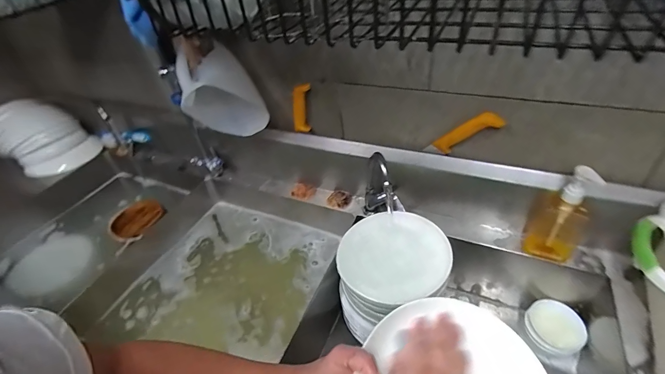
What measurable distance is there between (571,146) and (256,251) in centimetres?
80.2

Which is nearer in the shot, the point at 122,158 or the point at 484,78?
the point at 484,78

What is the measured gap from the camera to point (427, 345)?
0.425 meters

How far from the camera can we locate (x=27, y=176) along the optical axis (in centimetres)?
122.4

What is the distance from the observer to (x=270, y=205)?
3.349 ft

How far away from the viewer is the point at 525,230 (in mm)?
737

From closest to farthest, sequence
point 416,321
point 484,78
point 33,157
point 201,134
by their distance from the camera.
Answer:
1. point 416,321
2. point 484,78
3. point 201,134
4. point 33,157

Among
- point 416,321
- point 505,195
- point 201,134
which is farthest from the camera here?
point 201,134

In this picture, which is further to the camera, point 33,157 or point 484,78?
point 33,157

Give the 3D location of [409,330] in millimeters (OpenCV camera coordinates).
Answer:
(106, 198, 446)

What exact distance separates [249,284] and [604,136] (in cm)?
83.6

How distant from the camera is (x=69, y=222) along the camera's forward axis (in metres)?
1.164

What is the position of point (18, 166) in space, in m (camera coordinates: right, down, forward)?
(-1.212, -0.079, 1.252)

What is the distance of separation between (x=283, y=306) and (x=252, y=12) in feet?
2.107

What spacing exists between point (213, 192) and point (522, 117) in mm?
921

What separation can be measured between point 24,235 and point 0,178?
12.22 inches

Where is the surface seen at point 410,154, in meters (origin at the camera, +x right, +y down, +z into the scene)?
(0.181, -0.075, 0.754)

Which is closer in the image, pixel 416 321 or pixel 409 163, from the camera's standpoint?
pixel 416 321

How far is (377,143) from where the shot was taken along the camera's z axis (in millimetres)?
833

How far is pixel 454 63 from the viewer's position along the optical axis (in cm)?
60.8

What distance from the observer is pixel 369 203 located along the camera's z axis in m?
0.838

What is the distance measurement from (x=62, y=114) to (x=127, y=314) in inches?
39.08

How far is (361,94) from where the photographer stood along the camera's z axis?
76.1 centimetres
